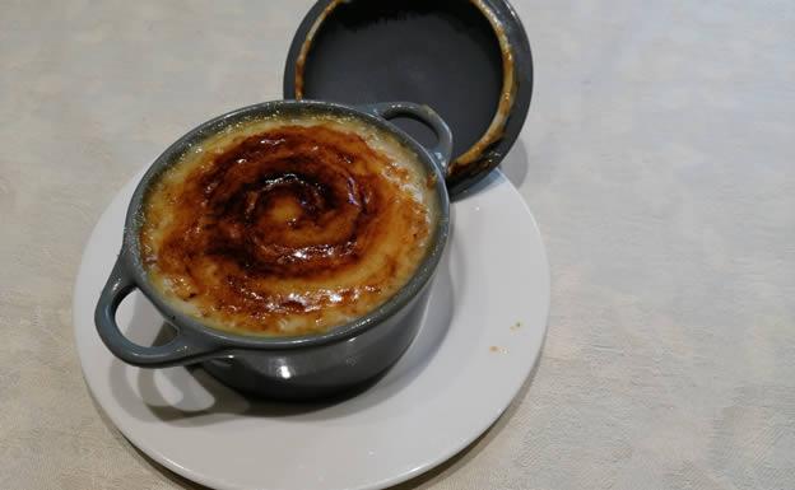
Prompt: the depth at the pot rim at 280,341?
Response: 12.3 in

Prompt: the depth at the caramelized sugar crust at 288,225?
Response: 13.8 in

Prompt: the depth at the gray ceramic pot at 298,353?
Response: 12.4 in

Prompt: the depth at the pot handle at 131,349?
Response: 12.2 in

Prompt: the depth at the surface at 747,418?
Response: 14.3 in

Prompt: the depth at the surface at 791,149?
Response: 18.3 in

